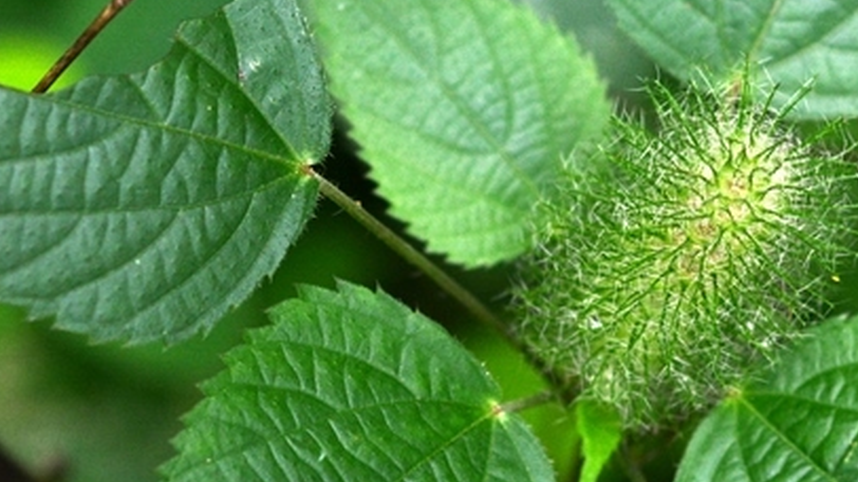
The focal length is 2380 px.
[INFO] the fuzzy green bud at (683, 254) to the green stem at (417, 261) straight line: 31 millimeters
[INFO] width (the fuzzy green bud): 30 millimeters
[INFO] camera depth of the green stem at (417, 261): 267 millimeters
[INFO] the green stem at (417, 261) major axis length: 33 millimeters
